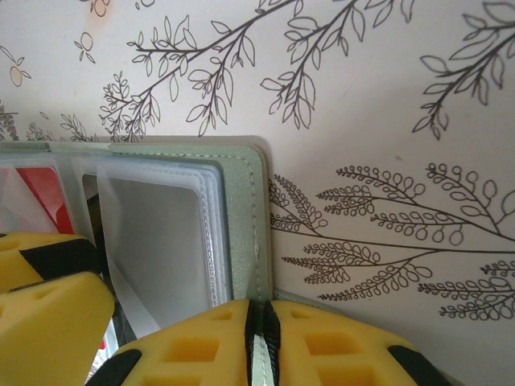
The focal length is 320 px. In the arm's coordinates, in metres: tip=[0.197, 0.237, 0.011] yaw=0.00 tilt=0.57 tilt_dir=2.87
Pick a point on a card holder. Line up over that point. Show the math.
Card holder: pixel (241, 209)
Where the gripper would land: (263, 312)
Offset right in the picture ≈ -0.006 m
Offset up in the picture ≈ 0.032 m
Picture right, in the arm's axes = (cos(yaw), sin(yaw)) = (cos(0.00), sin(0.00)) = (1.000, 0.000)
Picture up, in the arm's axes = (-sin(yaw), cos(yaw)) = (0.000, 1.000)
Move = offset right × picture right + offset up × picture up = -0.006 × (1.000, 0.000) + 0.032 × (0.000, 1.000) = (-0.006, 0.032) m
New position = tip + move = (0.197, 0.237) + (-0.006, 0.032) = (0.191, 0.269) m
Distance to move = √((-0.006)² + 0.032²) = 0.033 m
Lined up before moving (within 0.02 m)? 0.033 ≥ 0.02, so no
